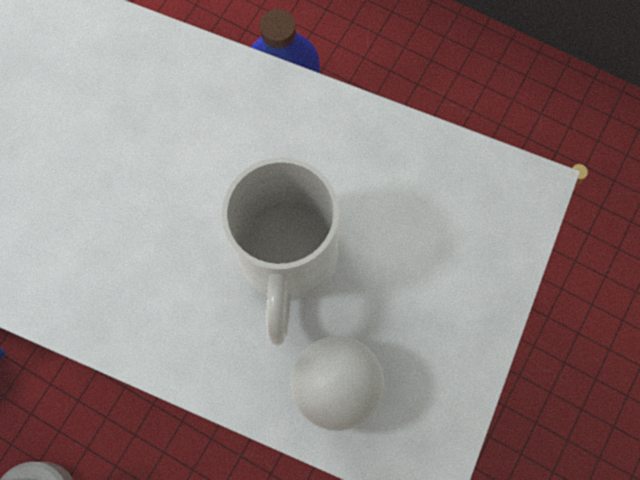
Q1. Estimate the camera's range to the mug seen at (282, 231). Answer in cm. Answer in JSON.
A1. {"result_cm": 52.4}

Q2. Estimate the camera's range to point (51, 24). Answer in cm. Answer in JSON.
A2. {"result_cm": 57.6}

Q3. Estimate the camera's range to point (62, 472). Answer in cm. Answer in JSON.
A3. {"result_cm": 74.5}

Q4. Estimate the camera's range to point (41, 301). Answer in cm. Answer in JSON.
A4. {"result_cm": 51.8}

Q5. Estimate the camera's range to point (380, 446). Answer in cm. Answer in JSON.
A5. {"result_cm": 48.8}

